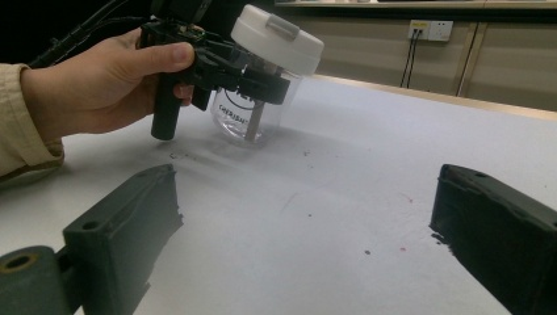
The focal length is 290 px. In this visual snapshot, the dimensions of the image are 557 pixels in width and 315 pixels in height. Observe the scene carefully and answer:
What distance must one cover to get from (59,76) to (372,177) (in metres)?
0.261

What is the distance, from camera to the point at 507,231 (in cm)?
6.7

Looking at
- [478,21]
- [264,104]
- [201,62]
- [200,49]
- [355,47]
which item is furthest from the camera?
[355,47]

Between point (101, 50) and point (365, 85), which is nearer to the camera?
point (101, 50)

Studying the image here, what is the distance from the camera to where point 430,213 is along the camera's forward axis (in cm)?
20.3

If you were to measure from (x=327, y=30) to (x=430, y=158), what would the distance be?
141.5 centimetres

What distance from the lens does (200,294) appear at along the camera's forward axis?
0.509ft

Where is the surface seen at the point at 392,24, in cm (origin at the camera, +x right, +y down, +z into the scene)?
(54.2, -63.3, 133.8)

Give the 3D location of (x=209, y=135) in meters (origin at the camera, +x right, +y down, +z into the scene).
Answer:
(-0.077, -0.025, 0.322)

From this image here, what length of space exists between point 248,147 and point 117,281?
9.33 inches

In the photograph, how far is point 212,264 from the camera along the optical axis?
172 mm

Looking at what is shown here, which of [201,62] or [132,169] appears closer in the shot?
[201,62]

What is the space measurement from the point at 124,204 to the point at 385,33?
1546 mm

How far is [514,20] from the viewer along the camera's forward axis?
1112 mm

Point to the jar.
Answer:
[252, 114]

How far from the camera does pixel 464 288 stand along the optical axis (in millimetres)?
154

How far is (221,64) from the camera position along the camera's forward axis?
225 millimetres

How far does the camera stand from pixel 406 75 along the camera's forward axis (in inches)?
55.35
